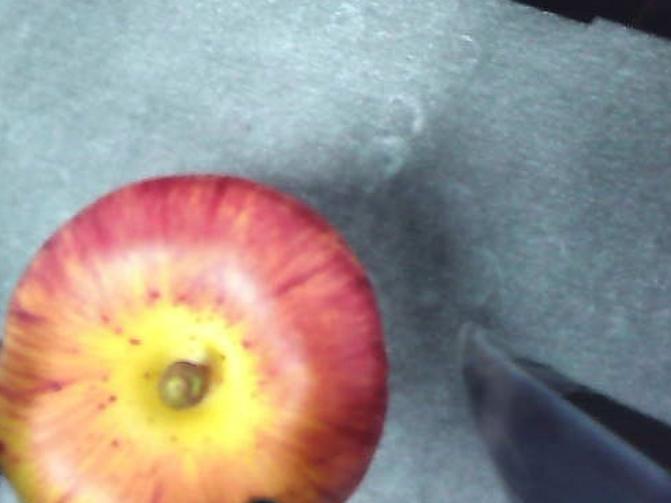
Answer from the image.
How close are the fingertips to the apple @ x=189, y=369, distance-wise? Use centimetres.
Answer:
about 4.1 centimetres
